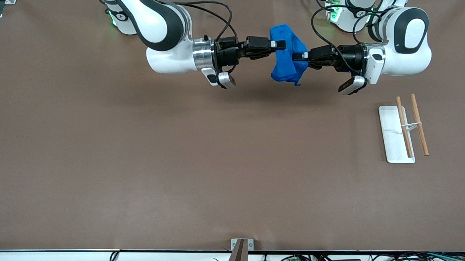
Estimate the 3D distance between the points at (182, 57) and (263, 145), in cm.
55.5
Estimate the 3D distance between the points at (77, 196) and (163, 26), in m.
0.838
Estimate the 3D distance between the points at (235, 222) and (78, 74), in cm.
97.0
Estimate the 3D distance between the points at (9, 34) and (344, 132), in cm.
165.2
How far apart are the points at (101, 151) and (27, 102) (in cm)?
43.4
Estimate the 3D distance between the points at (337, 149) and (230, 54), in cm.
65.9
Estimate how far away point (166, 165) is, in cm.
107.9
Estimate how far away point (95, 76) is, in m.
1.229
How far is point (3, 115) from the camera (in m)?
1.160
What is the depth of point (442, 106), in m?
1.144
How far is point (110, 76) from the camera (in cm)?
123.0
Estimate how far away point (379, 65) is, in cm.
65.6
